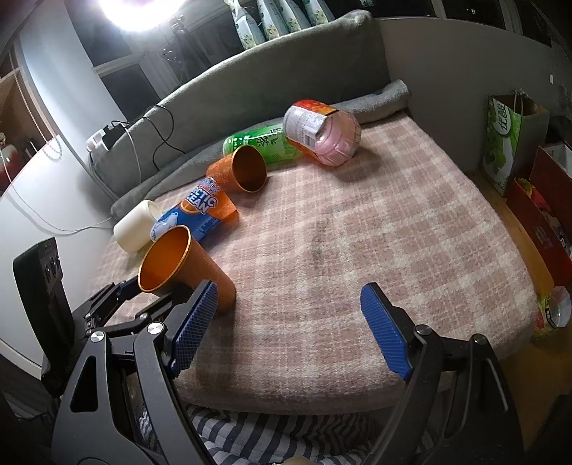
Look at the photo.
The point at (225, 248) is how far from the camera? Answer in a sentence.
From where the picture was taken, the point at (225, 248) is about 27.9 cm away.
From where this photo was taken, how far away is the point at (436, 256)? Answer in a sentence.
The point at (436, 256) appears at a camera distance of 16.1 cm.
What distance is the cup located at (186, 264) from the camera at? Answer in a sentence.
The cup located at (186, 264) sits 15.9 cm from the camera.
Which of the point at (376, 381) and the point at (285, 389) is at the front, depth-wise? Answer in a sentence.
Comparing the point at (376, 381) with the point at (285, 389), the nearer to the camera is the point at (376, 381).
